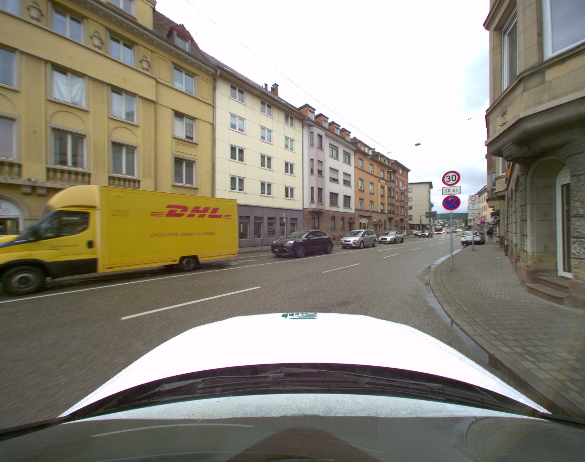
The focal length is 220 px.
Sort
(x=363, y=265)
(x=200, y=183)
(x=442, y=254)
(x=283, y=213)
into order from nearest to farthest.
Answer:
(x=363, y=265), (x=442, y=254), (x=200, y=183), (x=283, y=213)

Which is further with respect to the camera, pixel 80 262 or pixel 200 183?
pixel 200 183

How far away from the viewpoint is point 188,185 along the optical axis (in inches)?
635

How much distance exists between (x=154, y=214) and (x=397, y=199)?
4993 cm

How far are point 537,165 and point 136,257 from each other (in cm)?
1097

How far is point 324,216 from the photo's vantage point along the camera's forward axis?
92.8ft

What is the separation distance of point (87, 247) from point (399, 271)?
10.2m

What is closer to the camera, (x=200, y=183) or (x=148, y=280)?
(x=148, y=280)

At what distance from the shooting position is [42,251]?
17.8ft

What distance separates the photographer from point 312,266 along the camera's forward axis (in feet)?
31.7

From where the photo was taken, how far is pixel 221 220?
902cm

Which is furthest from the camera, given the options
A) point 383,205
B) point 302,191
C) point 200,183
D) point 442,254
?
point 383,205

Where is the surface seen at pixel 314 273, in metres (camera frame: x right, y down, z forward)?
(0.64, 1.57, 8.00)

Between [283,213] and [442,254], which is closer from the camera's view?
[442,254]

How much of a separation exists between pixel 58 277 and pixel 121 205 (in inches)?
91.2

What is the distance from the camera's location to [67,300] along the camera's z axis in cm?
491

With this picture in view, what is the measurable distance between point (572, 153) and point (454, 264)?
658 cm

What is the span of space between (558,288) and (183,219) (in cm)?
1027

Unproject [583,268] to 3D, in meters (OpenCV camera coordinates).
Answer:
(5.27, 0.70, 4.02)

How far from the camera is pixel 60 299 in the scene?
506 centimetres

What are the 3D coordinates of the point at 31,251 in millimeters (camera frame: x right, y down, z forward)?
(-6447, 526, 5327)

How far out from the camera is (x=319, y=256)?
13.0 metres

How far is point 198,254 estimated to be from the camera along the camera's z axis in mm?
8252
